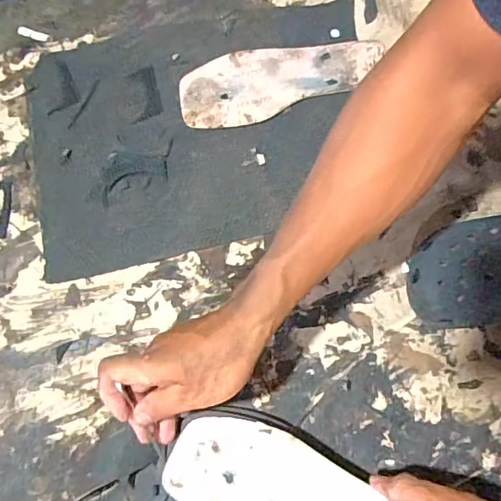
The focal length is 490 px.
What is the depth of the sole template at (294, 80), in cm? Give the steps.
Endpoints: (178, 87), (381, 58)
Real size ≈ 24.5 cm
Size in the image = √((381 - 178)² + (87 - 58)²) = 205 px
Distance = focal length × real size / size in the image = 490 × 24.5 / 205 = 58.6 cm
